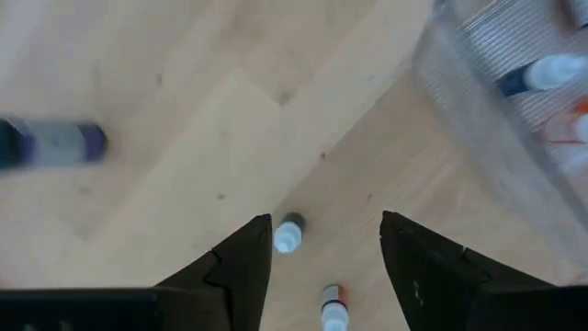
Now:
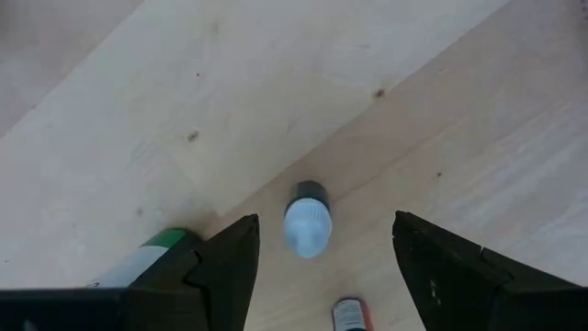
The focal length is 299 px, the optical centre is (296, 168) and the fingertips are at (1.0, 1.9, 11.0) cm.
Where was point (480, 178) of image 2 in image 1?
[396, 194]
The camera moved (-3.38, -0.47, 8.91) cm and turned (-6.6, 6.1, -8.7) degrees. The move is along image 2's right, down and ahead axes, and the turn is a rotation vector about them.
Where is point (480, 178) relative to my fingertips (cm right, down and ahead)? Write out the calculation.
Match in image 1: (396, 194)
Lens distortion: small
With the camera's turn undone = (396, 194) rotated by (6.6, -6.1, 8.7) degrees = (359, 171)
Disparity in x = 359 - 480 = -121 px
Pixels from centre = 359 - 296 = 63 px
Depth = (focal length * move right - pixels from centre * move ahead) / disparity = (299 * (-3.38) - 63 * 8.91) / (-121) = (-1010.62 - 561.33) / (-121) = -1571.95 / (-121) = 13.0 cm
Right of the camera = (x - centre x) * depth / focal length = (480 - 296) * 13.0 / 299 = 8.0 cm
Down from the camera = (y - centre y) * depth / focal length = (178 - 168) * 13.0 / 299 = 0.4 cm
Offset = (right, down, depth) - fingertips = (8.0, 0.4, 13.0) - (1.0, 1.9, 11.0) = (7.0, -1.5, 2.0) cm
Between the fingers? no
